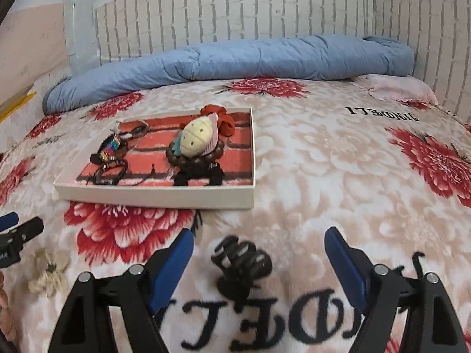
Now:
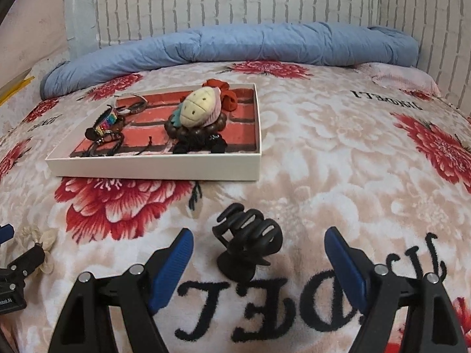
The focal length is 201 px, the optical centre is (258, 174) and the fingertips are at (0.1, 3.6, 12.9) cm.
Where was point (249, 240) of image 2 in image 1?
[244, 266]
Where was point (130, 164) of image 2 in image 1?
[135, 193]
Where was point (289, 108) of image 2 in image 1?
[285, 131]
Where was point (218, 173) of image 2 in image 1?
[216, 202]
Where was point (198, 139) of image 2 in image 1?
[198, 168]
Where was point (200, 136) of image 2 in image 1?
[199, 165]
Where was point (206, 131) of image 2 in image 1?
[204, 160]
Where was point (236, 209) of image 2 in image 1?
[232, 240]
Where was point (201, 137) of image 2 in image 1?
[200, 166]
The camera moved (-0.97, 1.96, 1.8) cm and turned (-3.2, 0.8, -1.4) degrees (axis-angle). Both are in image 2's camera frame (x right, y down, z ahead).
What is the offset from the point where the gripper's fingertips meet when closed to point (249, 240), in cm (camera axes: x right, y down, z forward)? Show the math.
Match in image 1: (244, 266)
Lens distortion: too large to triangulate
Estimated depth ≈ 11.8 cm
Right of the camera = (x - centre x) · depth / focal length = (249 - 258) · 11.8 / 201 = -0.5 cm
Down from the camera = (y - centre y) · depth / focal length = (240 - 174) · 11.8 / 201 = 3.9 cm
From the fingertips = (right, down, depth) - fingertips = (-0.5, 3.9, 11.8) - (0.1, 3.6, 12.9) = (-0.6, 0.3, -1.1) cm
Between the fingers? yes
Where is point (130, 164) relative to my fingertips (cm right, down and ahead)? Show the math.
Match in image 1: (135, 193)
Lens distortion: too large to triangulate
Estimated depth ≈ 18.6 cm
Right of the camera ≈ -13.8 cm
Down from the camera ≈ -1.1 cm
From the fingertips = (right, down, depth) - fingertips = (-13.8, -1.1, 18.6) - (0.1, 3.6, 12.9) = (-13.9, -4.7, 5.7) cm
Between the fingers? no
